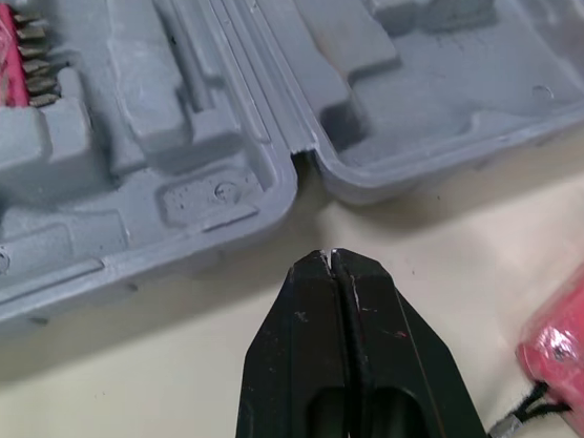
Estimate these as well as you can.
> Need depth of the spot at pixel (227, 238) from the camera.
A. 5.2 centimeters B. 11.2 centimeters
B
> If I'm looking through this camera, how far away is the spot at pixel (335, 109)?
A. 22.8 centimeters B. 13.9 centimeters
B
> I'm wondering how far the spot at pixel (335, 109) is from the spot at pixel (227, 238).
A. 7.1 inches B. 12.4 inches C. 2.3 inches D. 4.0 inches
C
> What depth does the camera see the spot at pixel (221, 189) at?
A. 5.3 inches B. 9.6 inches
A
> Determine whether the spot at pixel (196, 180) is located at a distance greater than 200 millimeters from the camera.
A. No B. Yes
A
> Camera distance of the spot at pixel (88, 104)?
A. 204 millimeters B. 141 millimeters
B
